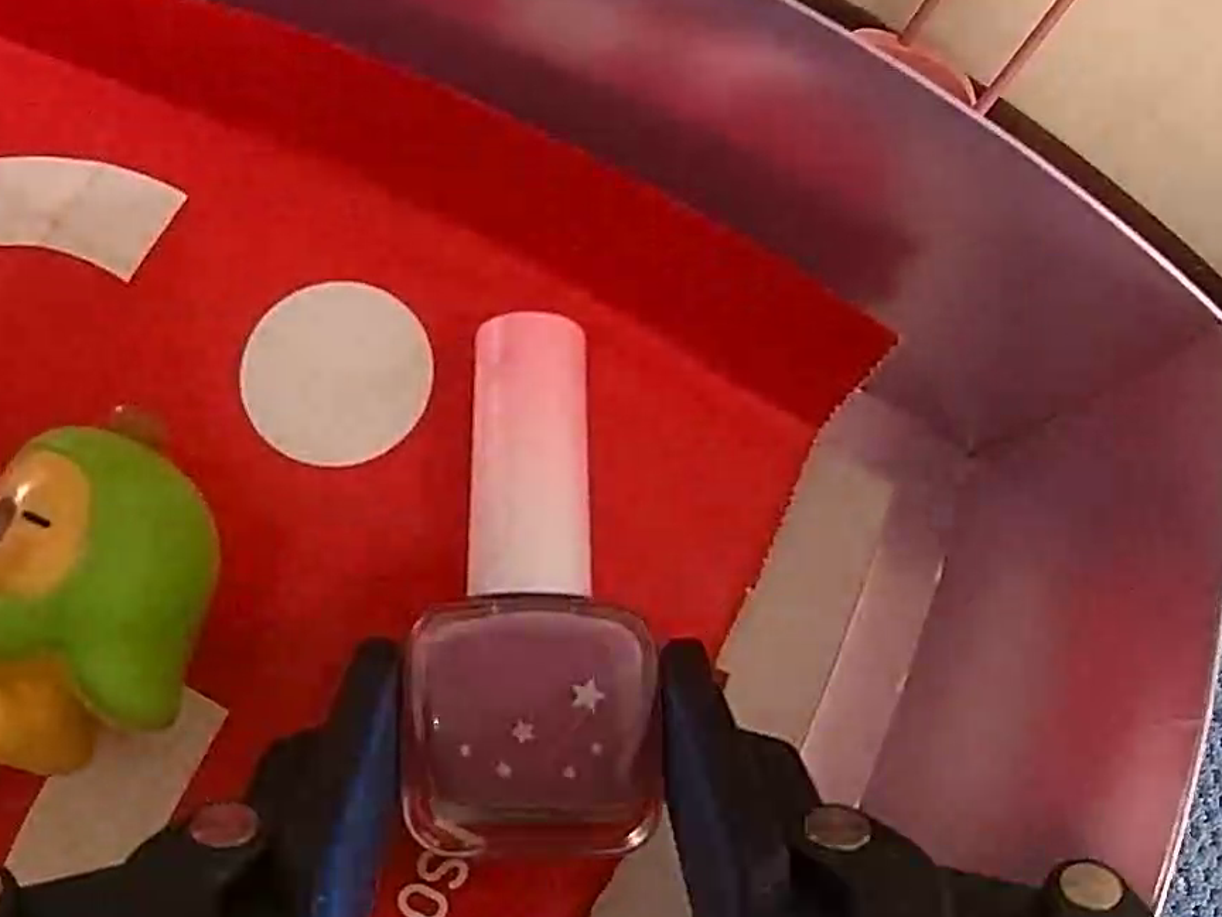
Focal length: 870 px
Input: Before I go further, how long is the pale pink cap? Tell me briefly.
Output: 0.041 metres end to end.
Input: How wide must the gripper open to fit around the pale pink cap? Tell me briefly.
Output: The pale pink cap: about 0.017 metres.
Input: Tell me how far into the scene the pale pink cap sits, measured from the camera. Answer in a sentence.
Output: That's 0.125 metres.
Input: Where along the depth axis is the pink nail polish bottle, counting from the camera? Tell me briefly.
Output: Depth: 0.109 metres.
